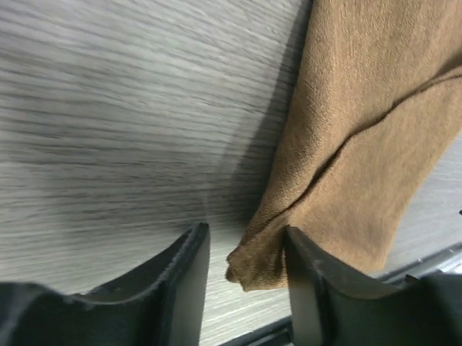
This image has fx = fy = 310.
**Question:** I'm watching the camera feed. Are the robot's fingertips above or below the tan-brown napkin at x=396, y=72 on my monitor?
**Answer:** below

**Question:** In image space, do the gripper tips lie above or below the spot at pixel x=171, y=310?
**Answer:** above

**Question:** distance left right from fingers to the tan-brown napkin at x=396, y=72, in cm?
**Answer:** 9.5 to the right

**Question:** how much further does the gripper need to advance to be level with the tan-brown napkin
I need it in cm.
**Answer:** 9.8

